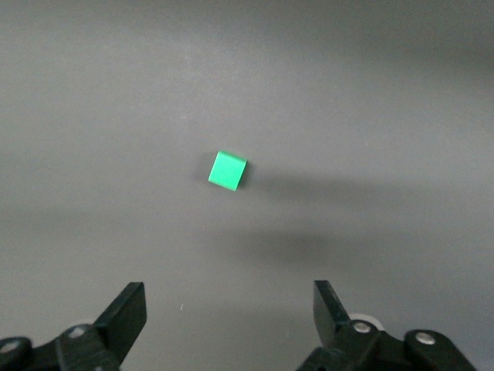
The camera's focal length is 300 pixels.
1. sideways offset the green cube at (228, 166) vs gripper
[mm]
left 14 millimeters
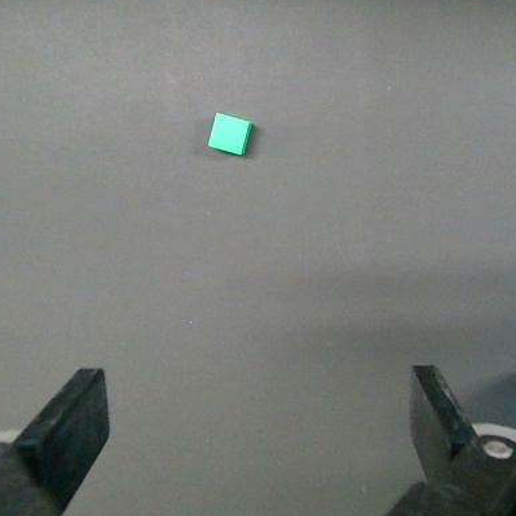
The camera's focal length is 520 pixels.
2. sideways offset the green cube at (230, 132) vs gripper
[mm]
left 55 millimeters
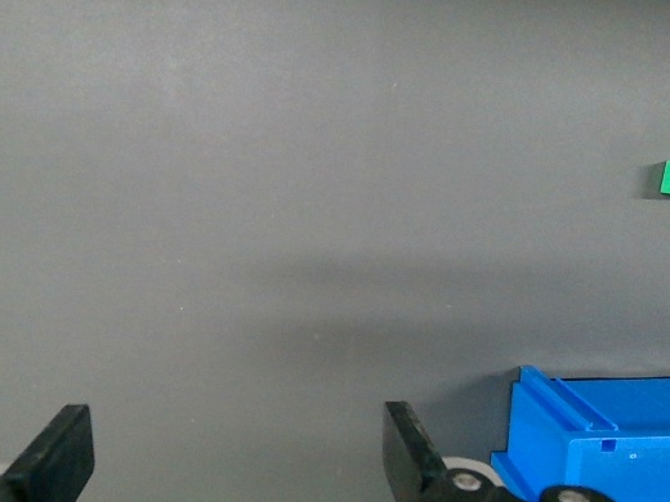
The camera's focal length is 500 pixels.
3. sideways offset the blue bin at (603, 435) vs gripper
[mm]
right 317 millimeters
